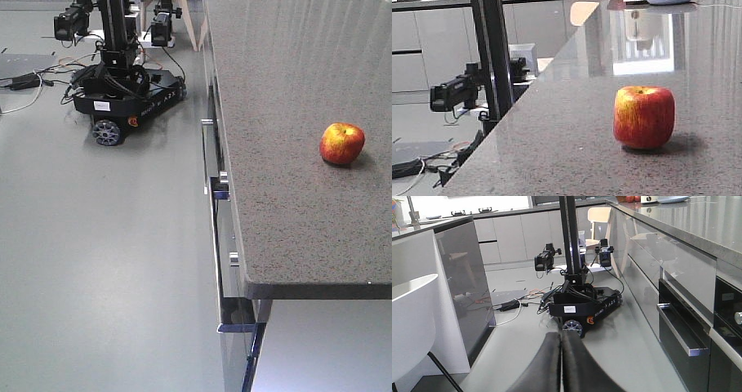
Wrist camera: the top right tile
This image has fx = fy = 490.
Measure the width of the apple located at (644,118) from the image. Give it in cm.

About 6.4 centimetres.

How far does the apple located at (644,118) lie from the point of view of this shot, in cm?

About 50.4 centimetres.

